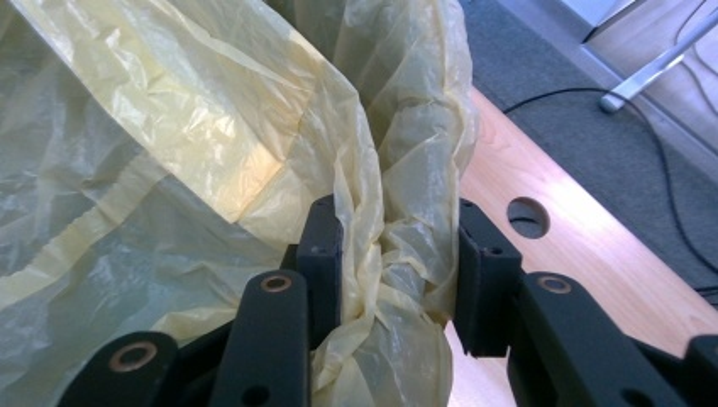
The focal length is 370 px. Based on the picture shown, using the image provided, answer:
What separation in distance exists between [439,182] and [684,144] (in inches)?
68.88

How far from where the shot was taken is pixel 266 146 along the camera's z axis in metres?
0.173

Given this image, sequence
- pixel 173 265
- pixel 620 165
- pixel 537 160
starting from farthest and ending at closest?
pixel 620 165, pixel 537 160, pixel 173 265

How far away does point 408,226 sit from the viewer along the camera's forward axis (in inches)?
3.37

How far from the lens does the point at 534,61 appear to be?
1433 mm

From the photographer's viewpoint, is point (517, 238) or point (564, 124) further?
point (564, 124)

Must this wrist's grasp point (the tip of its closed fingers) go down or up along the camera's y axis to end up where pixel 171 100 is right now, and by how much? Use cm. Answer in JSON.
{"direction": "up", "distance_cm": 5.3}

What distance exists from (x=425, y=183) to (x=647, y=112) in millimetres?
1736

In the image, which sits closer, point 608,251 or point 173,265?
point 173,265

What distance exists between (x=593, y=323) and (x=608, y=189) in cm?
142.2

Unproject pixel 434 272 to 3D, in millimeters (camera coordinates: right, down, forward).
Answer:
(18, 16, 85)

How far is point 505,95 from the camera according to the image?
1.340 meters

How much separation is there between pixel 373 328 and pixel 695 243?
1.558 metres

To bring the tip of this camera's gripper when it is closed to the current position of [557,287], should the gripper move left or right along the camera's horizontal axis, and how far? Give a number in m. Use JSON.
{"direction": "right", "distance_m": 0.029}

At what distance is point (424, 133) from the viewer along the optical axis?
0.297 feet

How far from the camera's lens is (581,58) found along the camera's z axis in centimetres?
146.9

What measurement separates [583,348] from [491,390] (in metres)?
0.319

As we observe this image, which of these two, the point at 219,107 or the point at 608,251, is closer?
the point at 219,107

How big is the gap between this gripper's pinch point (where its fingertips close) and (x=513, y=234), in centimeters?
32.1

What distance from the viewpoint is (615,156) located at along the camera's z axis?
129.1cm

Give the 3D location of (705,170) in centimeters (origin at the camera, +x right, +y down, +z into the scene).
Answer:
(124.6, -11.7, 131.5)

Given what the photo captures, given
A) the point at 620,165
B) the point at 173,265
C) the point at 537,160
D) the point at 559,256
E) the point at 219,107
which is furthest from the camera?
the point at 620,165

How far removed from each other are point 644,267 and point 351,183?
43.8 centimetres

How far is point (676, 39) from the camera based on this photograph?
1.539m

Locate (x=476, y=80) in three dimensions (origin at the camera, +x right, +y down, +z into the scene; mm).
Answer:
(436, -451, 1353)

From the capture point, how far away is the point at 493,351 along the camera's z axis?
8.0cm

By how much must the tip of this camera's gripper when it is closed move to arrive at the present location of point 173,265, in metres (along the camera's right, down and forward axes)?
(-0.108, 0.027, 0.084)
